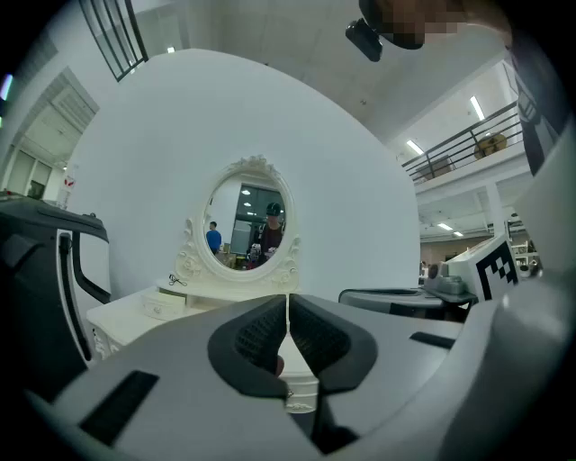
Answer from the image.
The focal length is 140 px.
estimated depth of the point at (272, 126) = 825 mm
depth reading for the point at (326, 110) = 1019 mm
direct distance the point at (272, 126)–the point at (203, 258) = 953 mm
